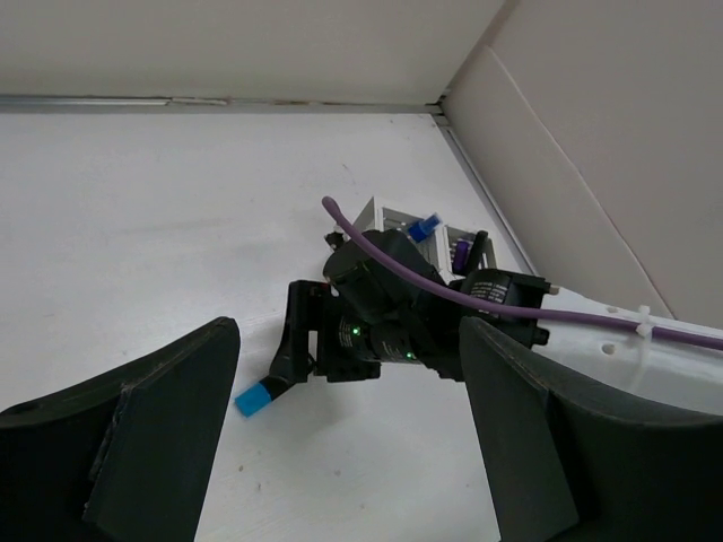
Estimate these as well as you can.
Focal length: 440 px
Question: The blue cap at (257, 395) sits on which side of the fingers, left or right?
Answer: Easy: left.

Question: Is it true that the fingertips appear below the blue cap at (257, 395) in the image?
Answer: No.

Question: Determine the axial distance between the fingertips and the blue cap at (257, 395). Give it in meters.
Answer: About 0.123 meters along the axis.

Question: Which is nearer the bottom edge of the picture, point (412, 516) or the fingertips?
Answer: Point (412, 516) is nearer the bottom of the picture than the fingertips.

